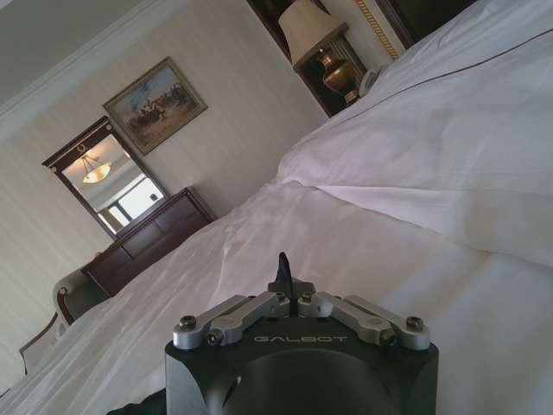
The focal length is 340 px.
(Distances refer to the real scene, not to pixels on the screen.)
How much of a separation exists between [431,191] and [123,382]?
428 mm

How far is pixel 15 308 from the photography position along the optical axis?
3.293 m

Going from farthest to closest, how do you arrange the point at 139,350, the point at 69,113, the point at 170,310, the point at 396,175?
the point at 69,113, the point at 170,310, the point at 139,350, the point at 396,175

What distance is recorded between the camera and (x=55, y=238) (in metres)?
3.280

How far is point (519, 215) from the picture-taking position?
0.165m

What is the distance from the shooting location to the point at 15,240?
3.232m

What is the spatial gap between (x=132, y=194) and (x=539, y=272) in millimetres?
3492

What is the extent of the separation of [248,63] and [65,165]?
6.643ft

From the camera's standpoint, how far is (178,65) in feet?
10.766

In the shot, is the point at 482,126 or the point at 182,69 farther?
the point at 182,69

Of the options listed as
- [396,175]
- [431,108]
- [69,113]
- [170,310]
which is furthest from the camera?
[69,113]

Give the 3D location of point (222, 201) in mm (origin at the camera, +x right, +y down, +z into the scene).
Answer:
(-515, -91, 3467)

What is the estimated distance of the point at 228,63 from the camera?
3342mm

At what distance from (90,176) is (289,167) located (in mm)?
2859

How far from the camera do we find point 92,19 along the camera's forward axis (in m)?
2.883

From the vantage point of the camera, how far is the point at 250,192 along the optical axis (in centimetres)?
349.0

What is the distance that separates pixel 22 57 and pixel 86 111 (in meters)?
0.624

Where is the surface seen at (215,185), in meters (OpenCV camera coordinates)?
(-0.581, -0.249, 3.442)

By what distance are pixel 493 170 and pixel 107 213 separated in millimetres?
3550

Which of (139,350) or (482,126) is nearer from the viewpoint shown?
(482,126)

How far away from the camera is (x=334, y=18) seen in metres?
2.058

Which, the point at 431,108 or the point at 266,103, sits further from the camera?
the point at 266,103

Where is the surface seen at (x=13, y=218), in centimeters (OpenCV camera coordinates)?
(-248.7, 8.0, 321.2)
